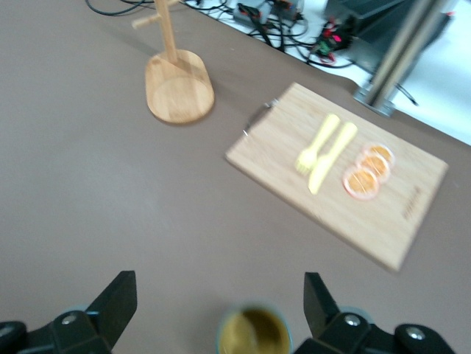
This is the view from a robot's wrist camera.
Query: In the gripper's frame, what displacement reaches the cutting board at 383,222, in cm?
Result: right by 24.5, down by 3.2, forward by 29.4
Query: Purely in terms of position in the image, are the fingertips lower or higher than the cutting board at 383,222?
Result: lower
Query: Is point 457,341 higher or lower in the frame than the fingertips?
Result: lower
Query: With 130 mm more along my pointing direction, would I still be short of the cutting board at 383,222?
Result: yes
